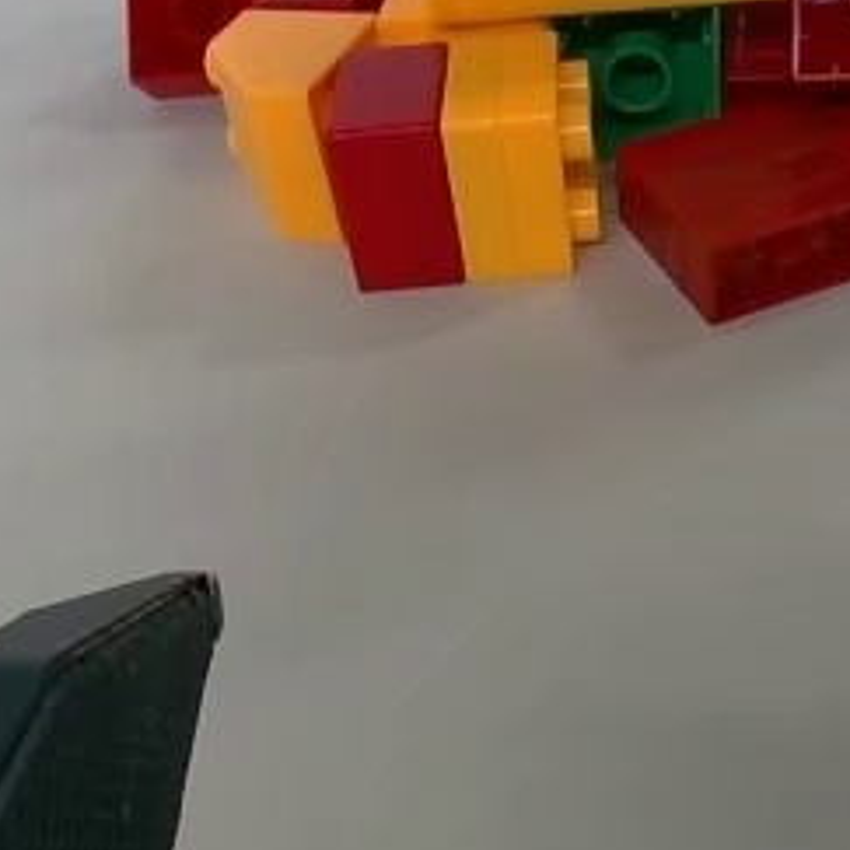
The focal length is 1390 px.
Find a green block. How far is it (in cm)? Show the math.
Pixel: (652, 64)
Endpoints: (595, 87), (719, 63)
Size in the image = √((719 − 595)² + (87 − 63)²) = 126 px
Real size ≈ 2.1 cm
Distance = focal length × real size / size in the image = 1390 × 2.1 / 126 = 23.2 cm
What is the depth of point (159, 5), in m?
0.277
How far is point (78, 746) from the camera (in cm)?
7.4
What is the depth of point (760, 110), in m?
0.237
